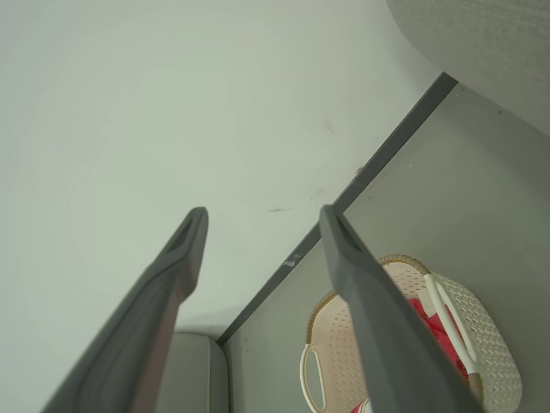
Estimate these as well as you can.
Need the closer of point 289,376 and point 387,94 to the camera.
Point 387,94

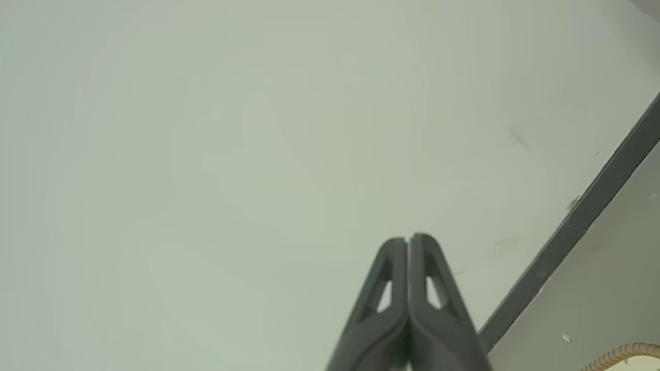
Need the closer of point 101,336 and point 610,110 to the camera.
Point 610,110

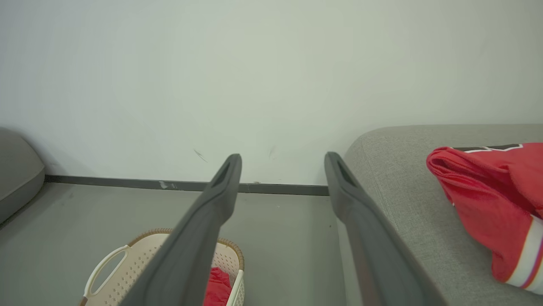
Need the closer of point 196,121 and point 258,41 to the camera.
Point 258,41

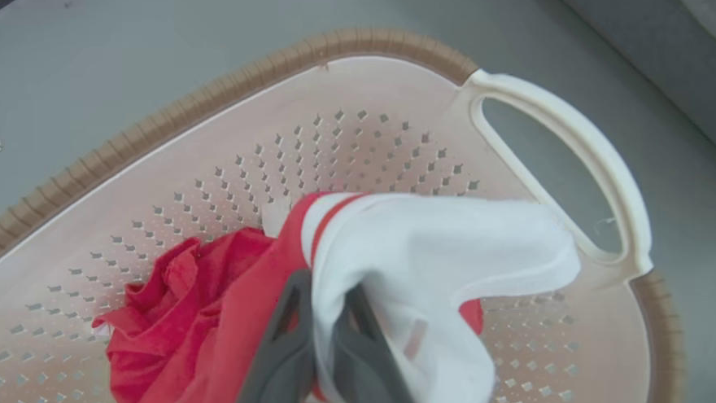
Need the closer of point 75,317 and point 673,268 to the camera.
Point 75,317

